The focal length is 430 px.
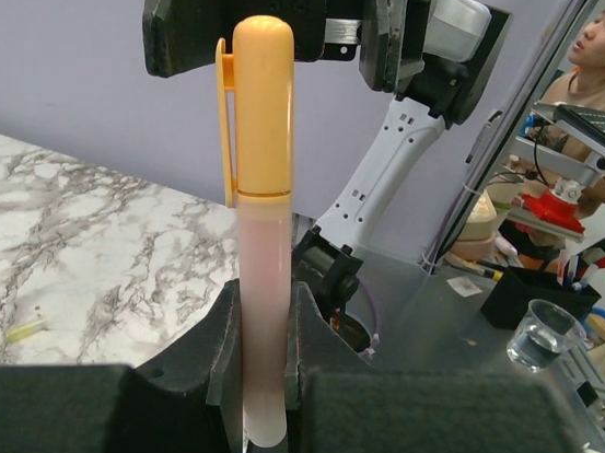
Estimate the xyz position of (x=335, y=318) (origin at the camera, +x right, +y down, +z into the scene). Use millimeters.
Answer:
(48, 135, 624)

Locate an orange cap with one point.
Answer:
(262, 103)

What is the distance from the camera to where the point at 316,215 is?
2.859ft

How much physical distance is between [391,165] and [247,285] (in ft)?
1.389

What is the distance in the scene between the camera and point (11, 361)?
1.383ft

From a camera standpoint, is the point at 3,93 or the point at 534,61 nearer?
the point at 534,61

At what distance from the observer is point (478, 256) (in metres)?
0.922

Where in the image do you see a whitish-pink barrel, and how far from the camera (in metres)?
(262, 300), 0.112 metres

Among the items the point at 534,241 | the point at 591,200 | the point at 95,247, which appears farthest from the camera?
the point at 534,241

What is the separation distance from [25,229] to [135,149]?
280 millimetres

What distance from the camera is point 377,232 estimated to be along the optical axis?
87.7 cm

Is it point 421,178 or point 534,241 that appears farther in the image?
point 534,241

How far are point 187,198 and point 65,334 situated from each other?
0.382 metres

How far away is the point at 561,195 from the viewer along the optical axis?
133.9cm

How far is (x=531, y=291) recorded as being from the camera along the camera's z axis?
72.2 cm

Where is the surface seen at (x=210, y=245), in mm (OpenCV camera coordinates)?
(-152, 32, 703)

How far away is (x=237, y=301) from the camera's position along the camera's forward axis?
0.120 meters

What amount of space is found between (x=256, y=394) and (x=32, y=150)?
0.830 meters

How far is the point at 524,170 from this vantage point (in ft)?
3.599
